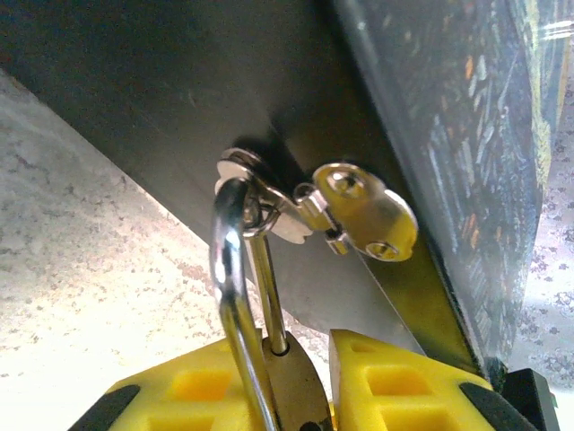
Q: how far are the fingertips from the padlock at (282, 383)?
approximately 17mm
